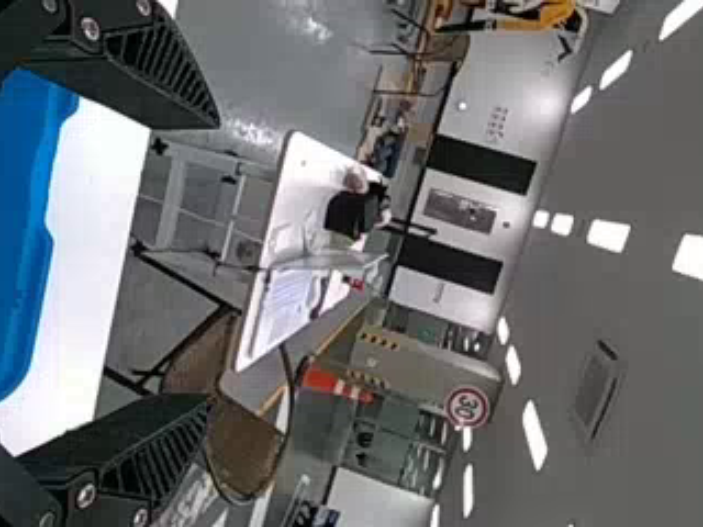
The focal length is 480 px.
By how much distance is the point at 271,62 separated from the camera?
2.430m

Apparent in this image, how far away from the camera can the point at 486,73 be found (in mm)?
9305

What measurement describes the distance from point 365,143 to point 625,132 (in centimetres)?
322.2

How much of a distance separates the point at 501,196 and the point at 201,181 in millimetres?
8275

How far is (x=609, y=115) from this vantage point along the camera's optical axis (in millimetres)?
6342

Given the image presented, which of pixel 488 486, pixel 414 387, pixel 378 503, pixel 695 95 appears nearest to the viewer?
pixel 695 95

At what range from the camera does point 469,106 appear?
30.949 feet

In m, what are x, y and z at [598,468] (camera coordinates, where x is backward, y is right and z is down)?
(-3.484, 1.895, 1.581)

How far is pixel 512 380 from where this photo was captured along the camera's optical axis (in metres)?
6.989

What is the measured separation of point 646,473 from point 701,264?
1375mm

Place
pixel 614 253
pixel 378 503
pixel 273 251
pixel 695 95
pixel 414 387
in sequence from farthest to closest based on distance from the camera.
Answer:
pixel 378 503, pixel 414 387, pixel 614 253, pixel 695 95, pixel 273 251

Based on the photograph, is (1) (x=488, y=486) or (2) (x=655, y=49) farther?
(1) (x=488, y=486)

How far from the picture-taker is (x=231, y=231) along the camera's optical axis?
2352mm

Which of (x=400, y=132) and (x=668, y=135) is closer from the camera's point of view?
(x=668, y=135)

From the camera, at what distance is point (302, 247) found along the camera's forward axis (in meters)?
1.373

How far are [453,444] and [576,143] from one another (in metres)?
6.336

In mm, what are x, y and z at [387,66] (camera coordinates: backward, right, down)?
(-4563, 355, -1905)

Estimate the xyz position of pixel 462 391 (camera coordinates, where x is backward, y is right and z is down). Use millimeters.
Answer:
(-4765, 1132, 1310)

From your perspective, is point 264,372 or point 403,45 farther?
point 403,45

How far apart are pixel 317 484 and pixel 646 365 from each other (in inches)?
309.53

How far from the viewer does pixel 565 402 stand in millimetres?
4593

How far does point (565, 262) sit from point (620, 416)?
313.5cm

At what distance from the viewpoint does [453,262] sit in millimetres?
9705
